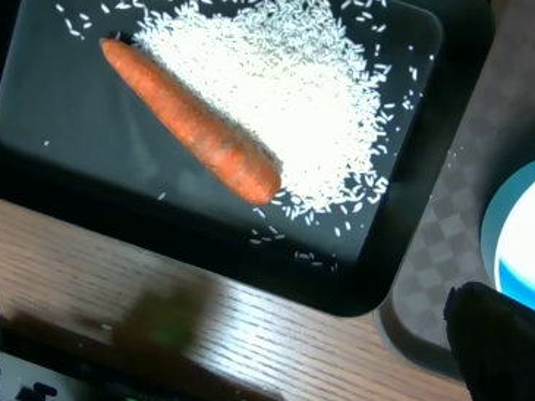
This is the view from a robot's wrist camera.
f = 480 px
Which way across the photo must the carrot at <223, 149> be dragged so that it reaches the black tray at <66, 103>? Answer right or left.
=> left
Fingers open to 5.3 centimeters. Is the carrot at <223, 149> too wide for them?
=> no
